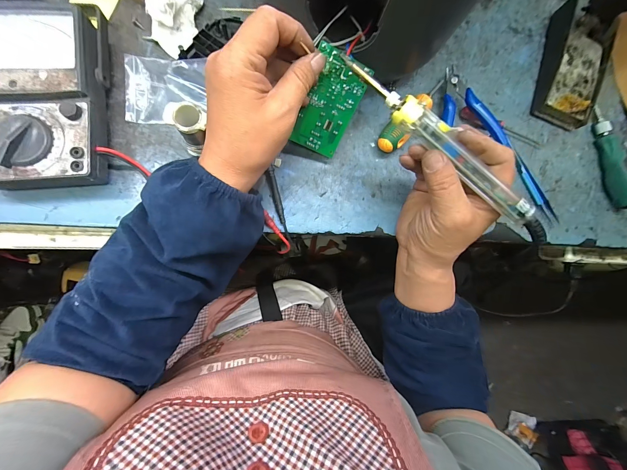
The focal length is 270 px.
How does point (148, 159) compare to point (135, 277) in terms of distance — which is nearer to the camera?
point (135, 277)

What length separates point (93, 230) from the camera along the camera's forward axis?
314 millimetres

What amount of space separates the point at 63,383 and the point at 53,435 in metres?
0.04

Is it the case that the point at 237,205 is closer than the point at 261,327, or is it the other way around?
the point at 237,205

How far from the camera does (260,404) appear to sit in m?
0.25

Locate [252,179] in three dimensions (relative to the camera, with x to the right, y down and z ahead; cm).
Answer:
(-5.5, -4.9, 24.4)

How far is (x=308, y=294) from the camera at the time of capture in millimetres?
537

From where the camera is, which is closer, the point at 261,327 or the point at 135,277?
the point at 135,277

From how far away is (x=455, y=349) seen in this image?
0.987ft

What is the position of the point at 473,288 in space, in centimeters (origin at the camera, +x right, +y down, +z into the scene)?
(76.5, 25.5, 130.6)

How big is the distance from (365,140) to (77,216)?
329 mm

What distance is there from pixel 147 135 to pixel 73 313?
192 mm

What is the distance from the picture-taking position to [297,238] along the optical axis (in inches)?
43.48

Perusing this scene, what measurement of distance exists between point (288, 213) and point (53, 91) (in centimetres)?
24.6

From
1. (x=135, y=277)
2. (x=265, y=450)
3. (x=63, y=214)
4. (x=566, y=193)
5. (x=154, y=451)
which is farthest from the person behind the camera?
(x=566, y=193)

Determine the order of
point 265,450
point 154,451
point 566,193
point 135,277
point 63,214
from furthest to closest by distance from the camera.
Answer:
point 566,193 > point 63,214 > point 135,277 > point 265,450 > point 154,451

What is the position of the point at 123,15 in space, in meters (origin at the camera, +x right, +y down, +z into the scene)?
(-0.217, -0.250, 0.312)

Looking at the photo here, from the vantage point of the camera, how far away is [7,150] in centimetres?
24.1

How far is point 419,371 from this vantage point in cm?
31.9

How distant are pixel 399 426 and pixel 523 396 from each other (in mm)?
1512

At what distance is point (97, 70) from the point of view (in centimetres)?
27.8

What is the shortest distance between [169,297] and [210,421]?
11.0 cm

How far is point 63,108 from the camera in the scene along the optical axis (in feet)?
0.83
